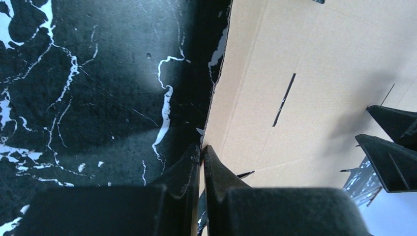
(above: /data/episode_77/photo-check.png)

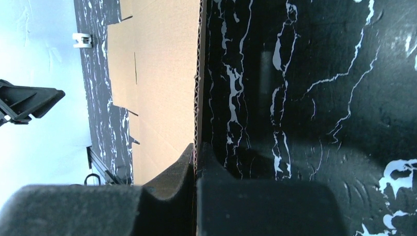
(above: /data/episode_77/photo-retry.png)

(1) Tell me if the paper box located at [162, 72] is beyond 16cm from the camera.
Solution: Yep
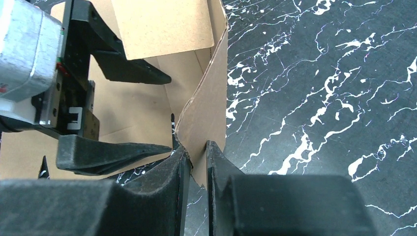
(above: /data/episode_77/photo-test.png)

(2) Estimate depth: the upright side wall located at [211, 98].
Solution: Approximately 13.6cm
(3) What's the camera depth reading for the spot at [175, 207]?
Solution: Approximately 9.2cm
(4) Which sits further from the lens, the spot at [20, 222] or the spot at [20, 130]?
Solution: The spot at [20, 130]
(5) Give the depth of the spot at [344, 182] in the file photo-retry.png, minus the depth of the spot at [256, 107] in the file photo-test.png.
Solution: -11.3cm
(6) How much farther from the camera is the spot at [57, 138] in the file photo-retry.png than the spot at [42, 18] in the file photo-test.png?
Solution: 68.5cm
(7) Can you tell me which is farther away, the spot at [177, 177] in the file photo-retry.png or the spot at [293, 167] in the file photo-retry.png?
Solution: The spot at [293, 167] in the file photo-retry.png
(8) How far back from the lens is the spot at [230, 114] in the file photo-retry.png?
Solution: Approximately 25.4cm
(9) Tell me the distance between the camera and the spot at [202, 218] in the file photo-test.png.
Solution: Approximately 23.5cm
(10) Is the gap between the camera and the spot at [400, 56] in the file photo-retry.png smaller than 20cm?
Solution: Yep
